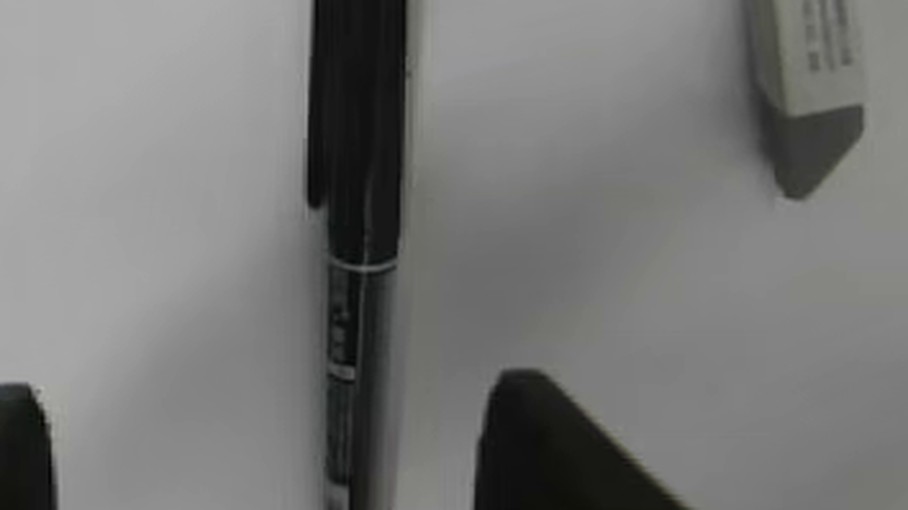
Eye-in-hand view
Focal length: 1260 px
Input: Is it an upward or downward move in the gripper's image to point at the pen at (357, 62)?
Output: Should be up.
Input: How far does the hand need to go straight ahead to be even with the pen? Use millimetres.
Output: That'd be 62 mm.
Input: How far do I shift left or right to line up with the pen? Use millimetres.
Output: 13 mm to the right, roughly.
